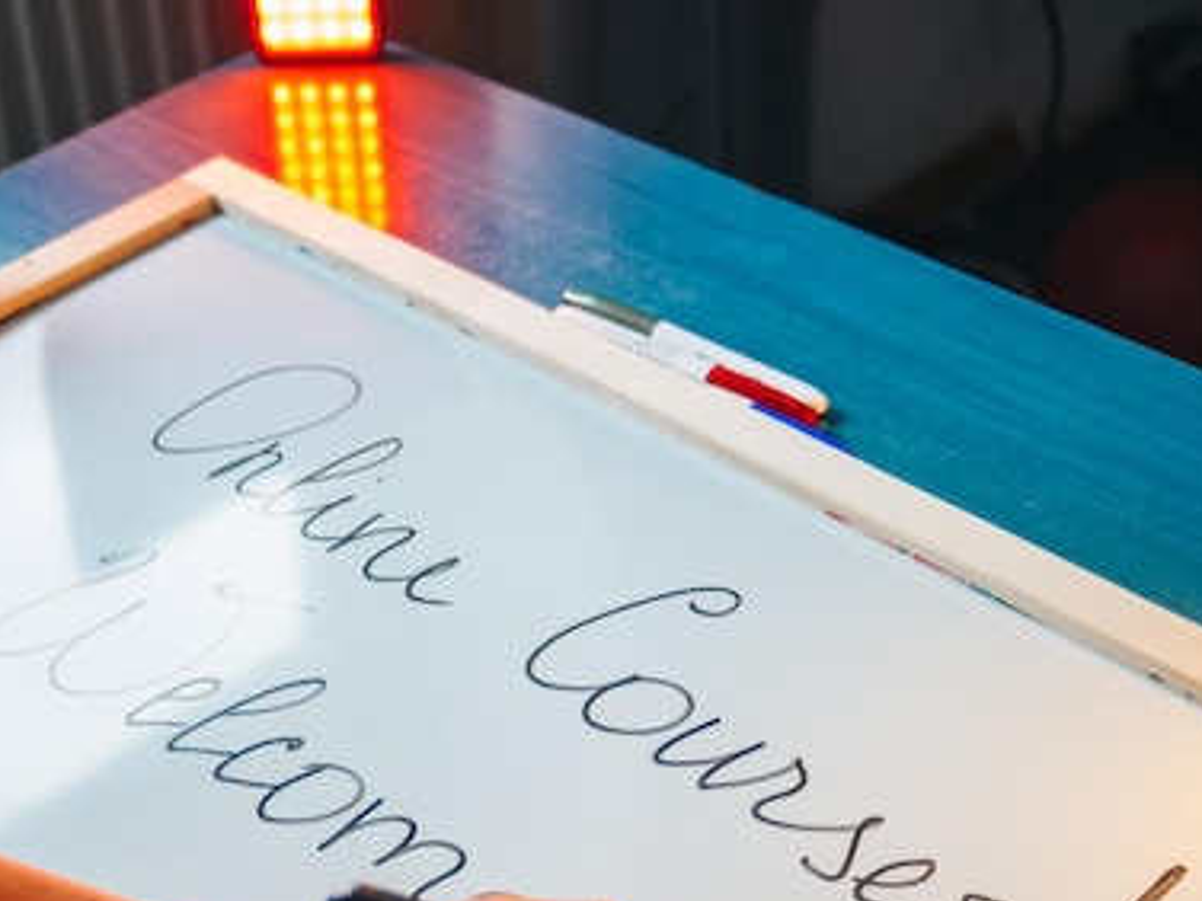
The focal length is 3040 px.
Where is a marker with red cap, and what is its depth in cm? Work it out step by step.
Position in the image: (698, 356)
Edge pixels: (561, 298), (826, 413)
Size in the image = √((826 - 561)² + (413 - 298)²) = 289 px
Physical size ≈ 12.2 cm
Depth = focal length × physical size / size in the image = 3040 × 12.2 / 289 = 128.3 cm
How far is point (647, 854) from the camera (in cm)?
105.5
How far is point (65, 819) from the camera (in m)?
1.104
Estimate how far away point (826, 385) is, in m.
1.289
